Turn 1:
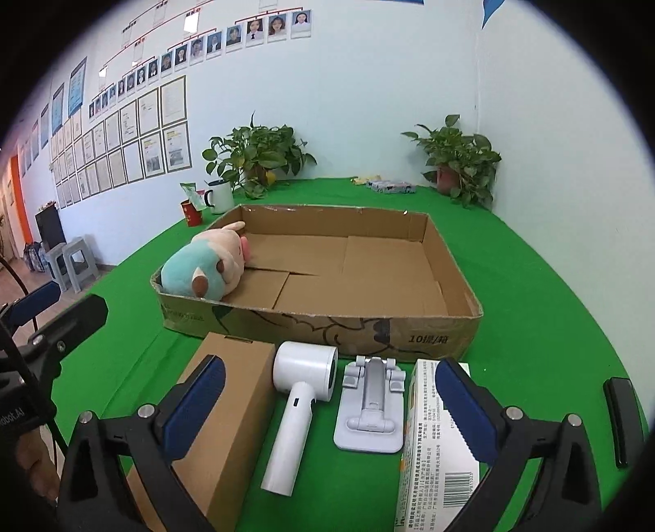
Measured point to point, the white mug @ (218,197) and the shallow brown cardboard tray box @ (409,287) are 68.6 centimetres apart.
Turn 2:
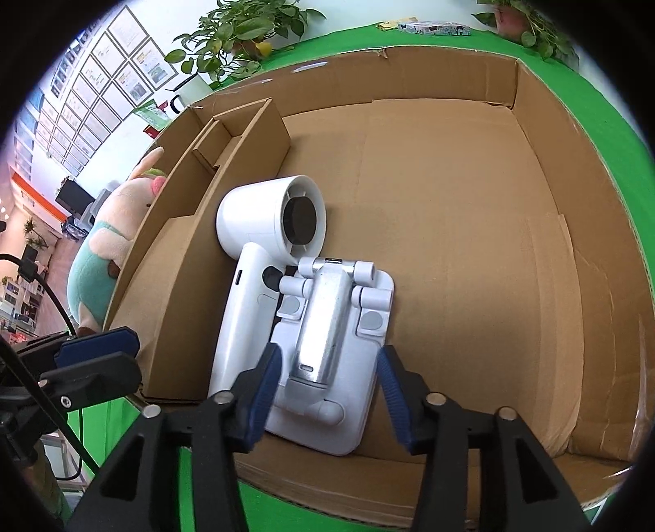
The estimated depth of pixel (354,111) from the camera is 23.9 centimetres.
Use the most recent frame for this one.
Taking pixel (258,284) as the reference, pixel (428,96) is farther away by 7.6 centimetres.
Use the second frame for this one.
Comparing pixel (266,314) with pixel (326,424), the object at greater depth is pixel (266,314).
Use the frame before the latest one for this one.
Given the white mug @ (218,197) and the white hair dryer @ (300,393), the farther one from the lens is the white mug.
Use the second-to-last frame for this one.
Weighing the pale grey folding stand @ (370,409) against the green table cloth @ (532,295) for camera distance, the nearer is the pale grey folding stand.
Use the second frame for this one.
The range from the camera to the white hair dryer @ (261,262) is 13.8 centimetres.
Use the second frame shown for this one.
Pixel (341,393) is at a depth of 12.1 centimetres.
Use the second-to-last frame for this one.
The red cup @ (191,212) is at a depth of 67.4 centimetres.
